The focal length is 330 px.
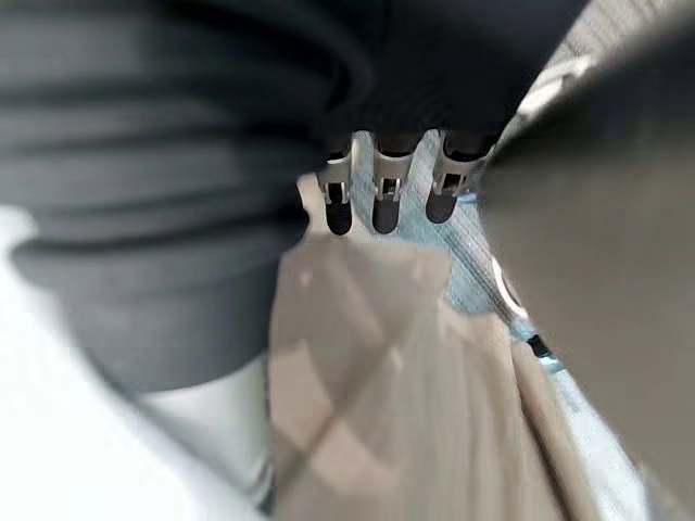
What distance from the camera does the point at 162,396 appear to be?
0.225ft

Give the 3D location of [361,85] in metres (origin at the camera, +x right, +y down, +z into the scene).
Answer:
(0.005, -0.038, 0.067)

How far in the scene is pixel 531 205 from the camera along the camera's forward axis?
0.317 feet

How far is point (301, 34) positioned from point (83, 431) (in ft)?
0.324

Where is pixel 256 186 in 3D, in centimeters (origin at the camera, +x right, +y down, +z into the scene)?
(-1.4, -1.5, 5.6)

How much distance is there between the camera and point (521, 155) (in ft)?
0.317

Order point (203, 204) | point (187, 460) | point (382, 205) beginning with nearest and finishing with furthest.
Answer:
point (203, 204), point (187, 460), point (382, 205)

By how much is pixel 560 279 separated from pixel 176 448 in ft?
0.359

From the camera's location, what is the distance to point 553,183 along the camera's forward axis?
0.285 feet

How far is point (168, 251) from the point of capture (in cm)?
5.3

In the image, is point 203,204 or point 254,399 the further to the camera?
point 254,399

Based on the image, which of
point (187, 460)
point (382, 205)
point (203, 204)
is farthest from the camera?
point (382, 205)

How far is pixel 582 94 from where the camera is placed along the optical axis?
2.98 inches

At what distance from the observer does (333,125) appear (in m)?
0.077

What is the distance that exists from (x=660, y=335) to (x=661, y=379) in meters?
0.013

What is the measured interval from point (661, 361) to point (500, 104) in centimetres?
7.1

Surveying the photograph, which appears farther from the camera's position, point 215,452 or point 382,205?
point 382,205

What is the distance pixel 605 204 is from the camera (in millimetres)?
75

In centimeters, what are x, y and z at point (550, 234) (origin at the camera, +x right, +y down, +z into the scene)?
(6.0, -1.1, 9.3)

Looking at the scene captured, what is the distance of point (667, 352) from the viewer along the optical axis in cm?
7.1
